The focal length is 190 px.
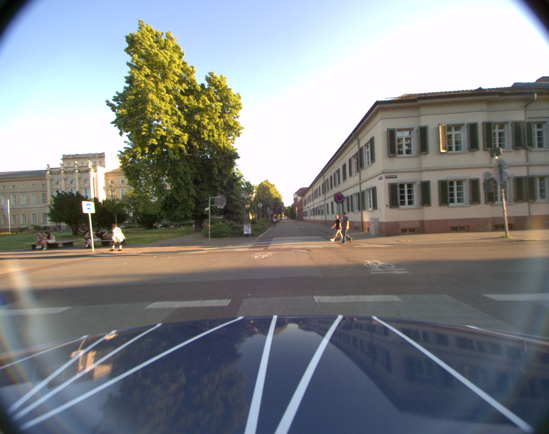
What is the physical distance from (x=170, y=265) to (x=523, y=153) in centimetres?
2092

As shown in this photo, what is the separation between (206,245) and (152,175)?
11.7m

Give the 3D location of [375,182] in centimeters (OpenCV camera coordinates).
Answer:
(698, -251, 1341)

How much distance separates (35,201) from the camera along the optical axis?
203ft

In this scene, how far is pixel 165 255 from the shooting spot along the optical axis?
35.5 ft

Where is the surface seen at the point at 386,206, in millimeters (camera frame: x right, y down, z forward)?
(7106, -832, 12345)

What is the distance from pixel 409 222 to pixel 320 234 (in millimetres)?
7595

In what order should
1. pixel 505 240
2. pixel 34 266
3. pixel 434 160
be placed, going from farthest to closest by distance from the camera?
pixel 434 160 > pixel 505 240 > pixel 34 266

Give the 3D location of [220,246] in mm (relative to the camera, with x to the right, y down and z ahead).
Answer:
(-3641, 1836, 12779)

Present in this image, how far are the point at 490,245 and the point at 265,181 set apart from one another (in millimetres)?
71557

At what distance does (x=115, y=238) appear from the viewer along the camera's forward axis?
11.5m

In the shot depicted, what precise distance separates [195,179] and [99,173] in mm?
55811

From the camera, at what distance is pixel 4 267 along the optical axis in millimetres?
8723

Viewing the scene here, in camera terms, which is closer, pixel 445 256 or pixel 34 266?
pixel 445 256

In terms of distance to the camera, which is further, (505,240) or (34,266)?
(505,240)

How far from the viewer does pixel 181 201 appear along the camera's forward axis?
20.7 m

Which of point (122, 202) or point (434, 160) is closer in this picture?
point (434, 160)

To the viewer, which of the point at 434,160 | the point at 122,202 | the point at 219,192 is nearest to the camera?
the point at 434,160

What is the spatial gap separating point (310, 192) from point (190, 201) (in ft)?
103

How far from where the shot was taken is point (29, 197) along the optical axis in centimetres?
6154

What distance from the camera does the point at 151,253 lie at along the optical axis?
37.3 feet

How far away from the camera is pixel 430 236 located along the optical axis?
11895mm

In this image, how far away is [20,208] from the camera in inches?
2420
